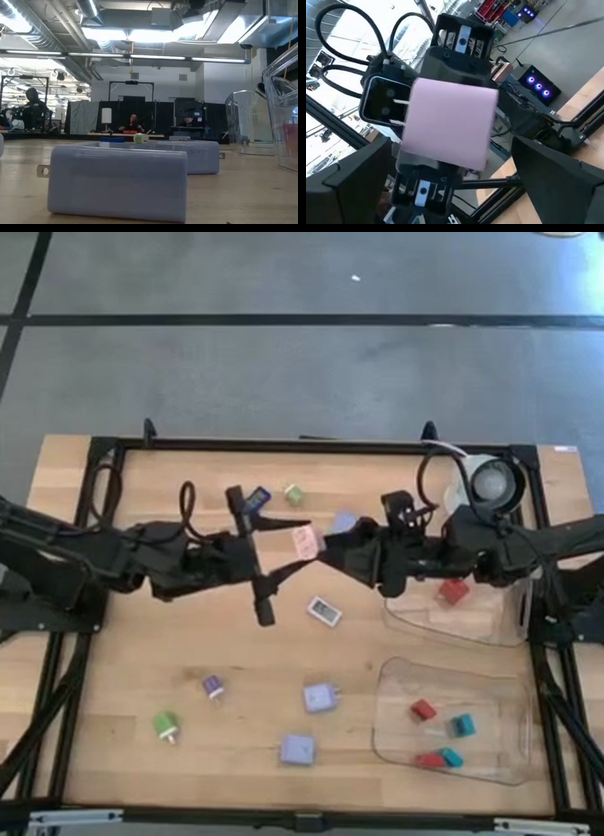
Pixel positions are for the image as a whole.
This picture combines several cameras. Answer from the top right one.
Check the photo: how much farther is the surface at (508, 210) than the pink block located at (449, 124)? Report lengths in centimeters. Round it.
Looks like 51 cm.
Is the surface at (430, 187) farther from the camera than the surface at (510, 139)? Yes or no?
No
depth of the surface at (526, 126)
Report lengths in centimeters. Round it.
I'd say 56 cm.
ok so the surface at (330, 99) and the surface at (401, 71), which one is further away from the camera in this shot
The surface at (330, 99) is further away.
I want to know how far the pink block located at (449, 124) is from the surface at (401, 71). Report lengths in centimeters. Round it.
Looks like 13 cm.
Depth reading at the surface at (401, 85)? Report lengths in centimeters. Round it.
Around 20 cm.
How far apart, point to point, are the surface at (430, 187) and the surface at (330, 99)? Report lengths in centimeters. Round it.
It comes to 436 cm.
